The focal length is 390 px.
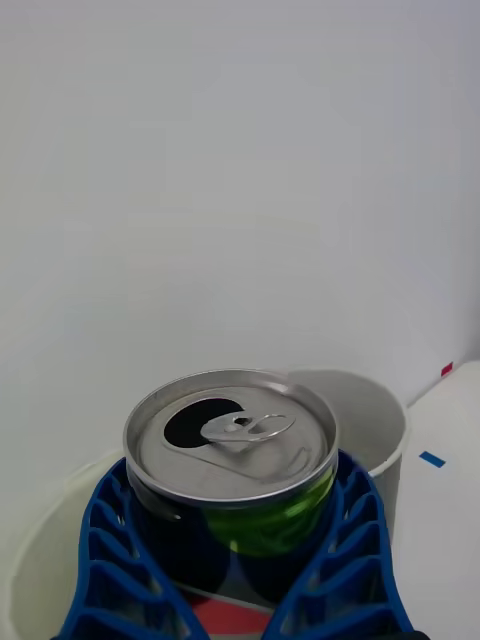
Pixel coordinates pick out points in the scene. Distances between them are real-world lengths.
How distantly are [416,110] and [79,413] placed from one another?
61.2 cm

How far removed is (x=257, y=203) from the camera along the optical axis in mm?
458

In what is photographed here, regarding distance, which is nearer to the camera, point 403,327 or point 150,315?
point 150,315

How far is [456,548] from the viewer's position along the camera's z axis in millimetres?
500

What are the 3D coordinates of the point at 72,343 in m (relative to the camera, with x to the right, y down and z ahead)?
(-0.160, 0.021, 0.376)

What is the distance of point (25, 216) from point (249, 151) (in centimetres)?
24.2

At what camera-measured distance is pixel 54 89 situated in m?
0.325

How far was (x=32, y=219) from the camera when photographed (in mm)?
338

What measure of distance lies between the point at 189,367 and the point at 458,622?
0.409 meters

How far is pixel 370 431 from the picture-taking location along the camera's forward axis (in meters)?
0.471

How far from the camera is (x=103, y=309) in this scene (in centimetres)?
38.7

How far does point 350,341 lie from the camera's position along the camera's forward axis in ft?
2.010

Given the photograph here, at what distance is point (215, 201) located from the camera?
0.427 meters

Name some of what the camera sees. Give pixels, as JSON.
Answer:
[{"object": "can", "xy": [232, 450]}]

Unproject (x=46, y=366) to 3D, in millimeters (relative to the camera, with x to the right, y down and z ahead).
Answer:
(-180, 42, 366)

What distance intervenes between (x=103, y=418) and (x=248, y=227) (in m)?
0.264

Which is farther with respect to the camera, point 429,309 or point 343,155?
point 429,309

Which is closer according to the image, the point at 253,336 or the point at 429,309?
the point at 253,336
